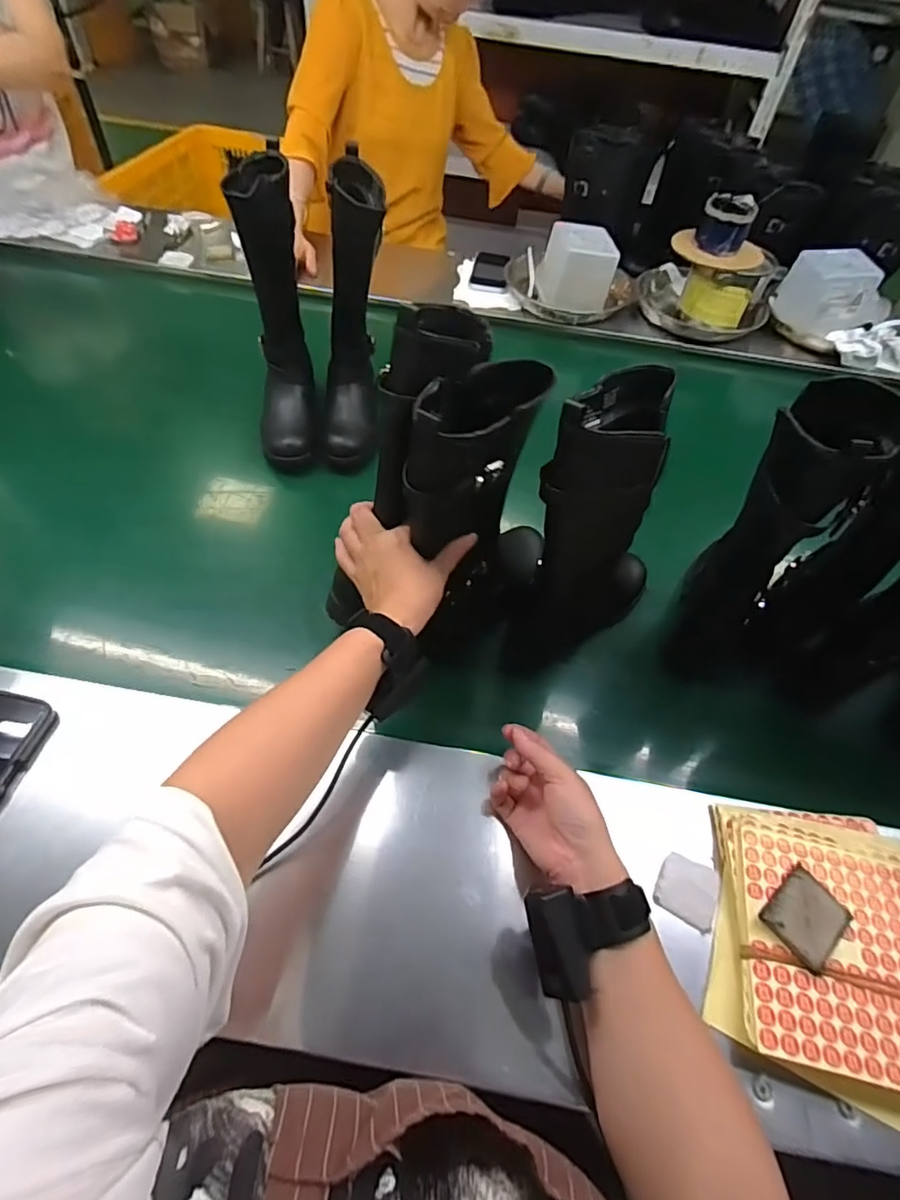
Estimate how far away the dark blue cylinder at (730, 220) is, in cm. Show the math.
Edge pixels: (726, 192), (726, 256)
True size ≈ 11.5 cm
Size in pixels = 256 - 192 = 64 px
Focal length ≈ 550 px
Depth = focal length · true size / size in pixels = 550 · 11.5 / 64 = 98.8 cm
